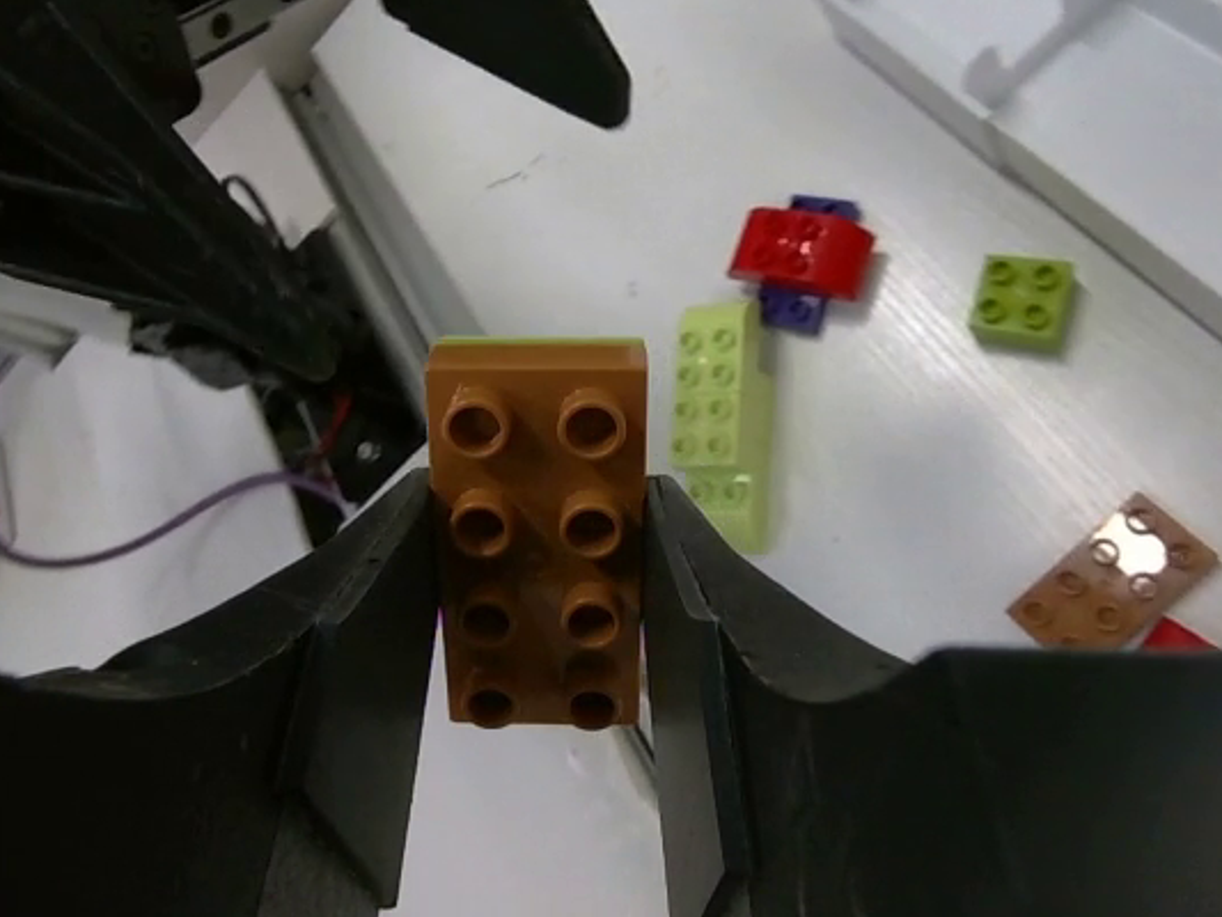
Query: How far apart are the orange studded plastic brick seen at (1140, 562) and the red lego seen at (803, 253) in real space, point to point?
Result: 173 millimeters
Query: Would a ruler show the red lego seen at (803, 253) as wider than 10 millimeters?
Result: yes
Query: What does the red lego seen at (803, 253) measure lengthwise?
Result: 56 millimeters
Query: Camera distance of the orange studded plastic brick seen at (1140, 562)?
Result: 312 millimeters
